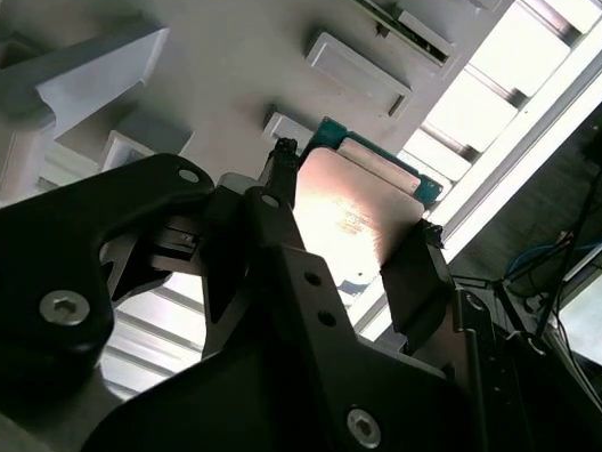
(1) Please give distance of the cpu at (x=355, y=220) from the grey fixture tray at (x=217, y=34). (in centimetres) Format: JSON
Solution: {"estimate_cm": 14.5}
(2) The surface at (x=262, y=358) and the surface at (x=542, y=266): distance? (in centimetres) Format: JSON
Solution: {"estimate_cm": 136.4}
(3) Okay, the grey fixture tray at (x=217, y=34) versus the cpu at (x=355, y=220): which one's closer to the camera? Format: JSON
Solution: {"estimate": "cpu"}
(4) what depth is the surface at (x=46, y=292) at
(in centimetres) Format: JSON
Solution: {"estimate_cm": 6.6}
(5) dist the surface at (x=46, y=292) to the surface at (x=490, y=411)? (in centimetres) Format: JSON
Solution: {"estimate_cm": 7.4}
